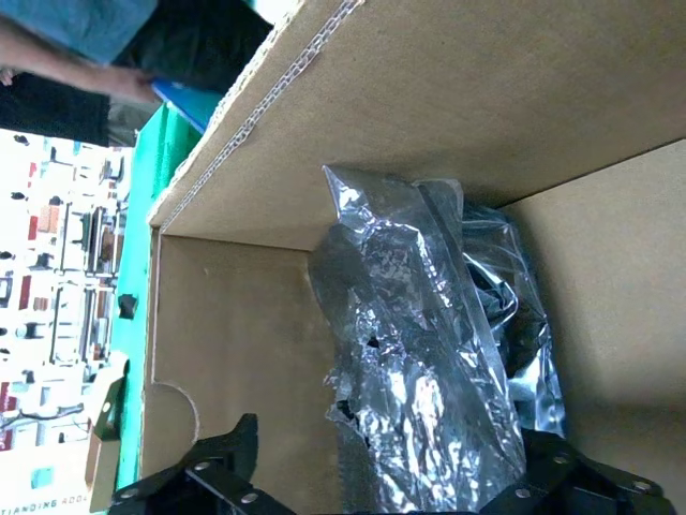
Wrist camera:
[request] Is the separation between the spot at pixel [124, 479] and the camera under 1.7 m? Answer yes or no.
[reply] yes
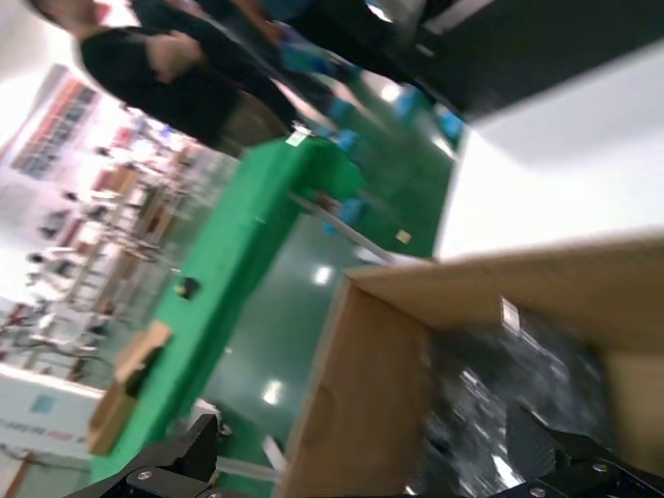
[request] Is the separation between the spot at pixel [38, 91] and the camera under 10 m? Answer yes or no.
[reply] yes
